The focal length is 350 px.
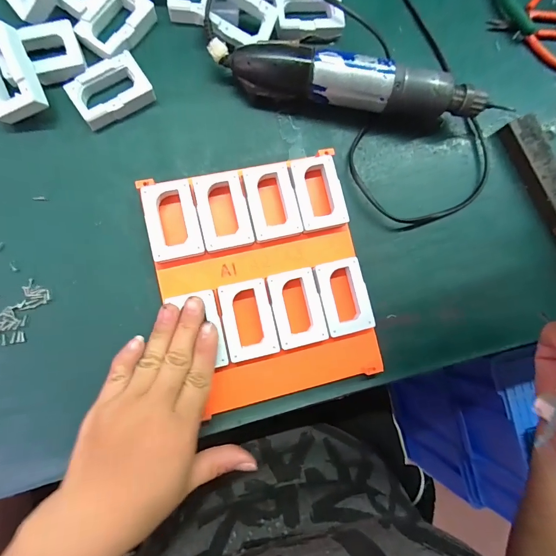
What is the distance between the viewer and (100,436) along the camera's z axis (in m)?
0.218

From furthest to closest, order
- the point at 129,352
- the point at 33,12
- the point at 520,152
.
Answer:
the point at 520,152, the point at 33,12, the point at 129,352

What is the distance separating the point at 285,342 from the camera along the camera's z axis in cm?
27.3

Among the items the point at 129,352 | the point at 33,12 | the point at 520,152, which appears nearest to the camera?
the point at 129,352

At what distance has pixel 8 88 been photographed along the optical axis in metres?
0.274

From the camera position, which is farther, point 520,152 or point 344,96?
point 520,152

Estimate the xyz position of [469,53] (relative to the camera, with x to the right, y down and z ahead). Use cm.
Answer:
(19.2, -22.5, 34.9)

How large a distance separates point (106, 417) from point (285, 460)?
16.9 centimetres

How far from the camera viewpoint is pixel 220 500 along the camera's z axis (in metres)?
0.295

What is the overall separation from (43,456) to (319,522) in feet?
0.702

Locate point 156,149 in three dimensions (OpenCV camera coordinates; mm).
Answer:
(-104, -110, 297)

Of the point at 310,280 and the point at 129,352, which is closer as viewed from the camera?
the point at 129,352

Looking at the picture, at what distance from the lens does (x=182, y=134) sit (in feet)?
0.984

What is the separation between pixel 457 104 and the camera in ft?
0.973

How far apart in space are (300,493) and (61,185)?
0.312 meters

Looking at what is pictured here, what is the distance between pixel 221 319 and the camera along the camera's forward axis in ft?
0.882

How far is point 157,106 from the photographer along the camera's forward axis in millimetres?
300

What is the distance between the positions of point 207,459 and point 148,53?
33.2 cm

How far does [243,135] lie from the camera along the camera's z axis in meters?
0.306

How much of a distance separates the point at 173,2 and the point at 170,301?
0.249m

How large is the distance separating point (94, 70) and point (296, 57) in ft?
0.528

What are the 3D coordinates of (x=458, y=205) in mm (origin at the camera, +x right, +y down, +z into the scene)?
(166, -66, 320)
